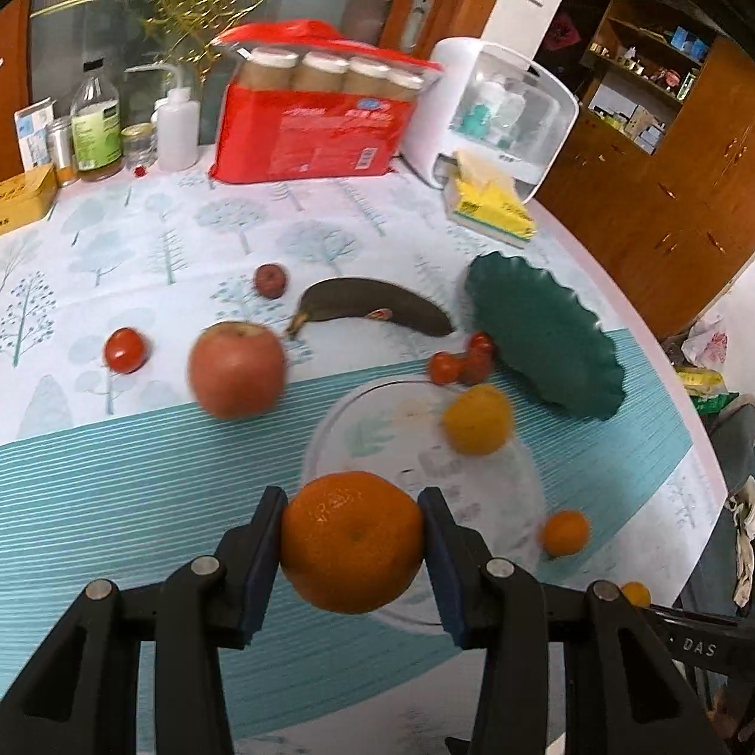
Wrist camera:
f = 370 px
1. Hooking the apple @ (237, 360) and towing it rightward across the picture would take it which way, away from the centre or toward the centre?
toward the centre
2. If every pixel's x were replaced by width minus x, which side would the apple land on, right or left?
right
